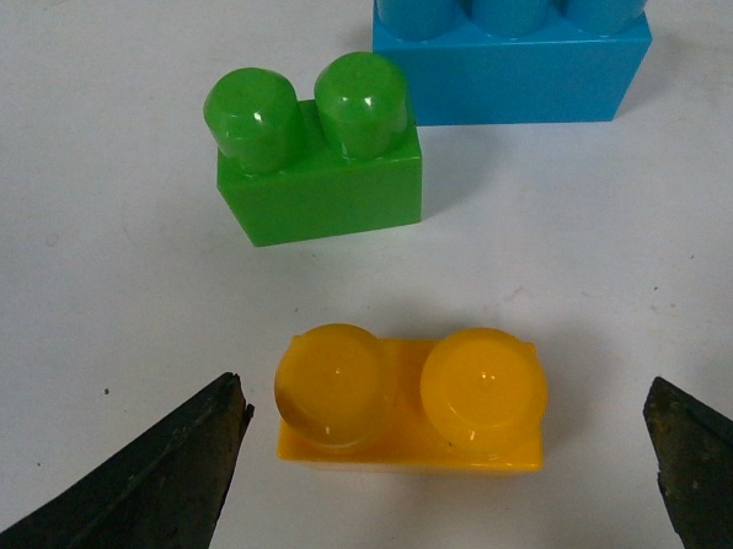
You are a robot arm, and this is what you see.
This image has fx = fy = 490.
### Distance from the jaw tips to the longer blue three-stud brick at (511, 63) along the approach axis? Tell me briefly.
Still 11.2 cm.

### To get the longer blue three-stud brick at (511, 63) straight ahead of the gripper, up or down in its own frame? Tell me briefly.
The gripper should go up.

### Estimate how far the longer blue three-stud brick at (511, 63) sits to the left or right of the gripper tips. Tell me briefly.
Roughly 3.2 cm right.

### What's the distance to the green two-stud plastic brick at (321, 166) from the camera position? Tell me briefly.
Looks like 14.5 cm.

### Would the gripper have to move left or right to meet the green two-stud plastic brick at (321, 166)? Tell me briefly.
The green two-stud plastic brick at (321, 166)? left.

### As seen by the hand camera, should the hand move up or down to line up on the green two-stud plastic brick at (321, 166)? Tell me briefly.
Nudge it up.

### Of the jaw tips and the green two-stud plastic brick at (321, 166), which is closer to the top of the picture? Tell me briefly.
The green two-stud plastic brick at (321, 166) is nearer the top of the picture than the jaw tips.

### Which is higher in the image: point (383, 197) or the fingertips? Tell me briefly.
Point (383, 197) is higher in the image.

